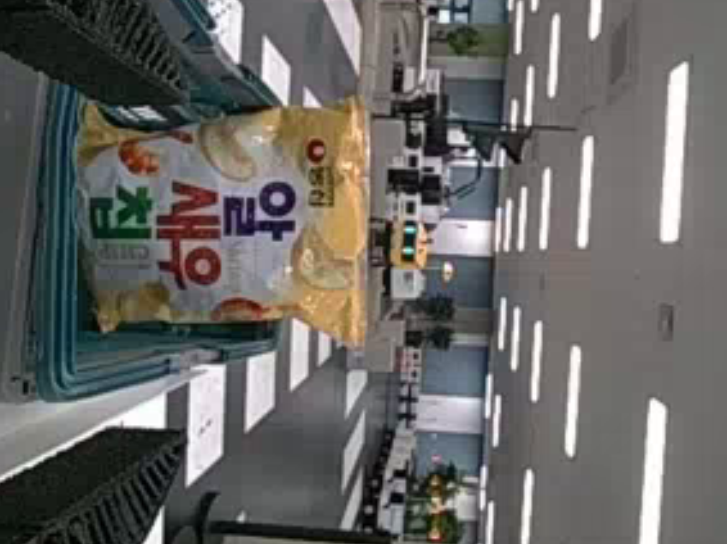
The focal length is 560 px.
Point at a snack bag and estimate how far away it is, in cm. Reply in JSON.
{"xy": [224, 204], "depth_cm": 40.3}
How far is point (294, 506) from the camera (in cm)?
437.7
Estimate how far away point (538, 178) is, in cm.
932.8
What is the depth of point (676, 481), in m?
3.654
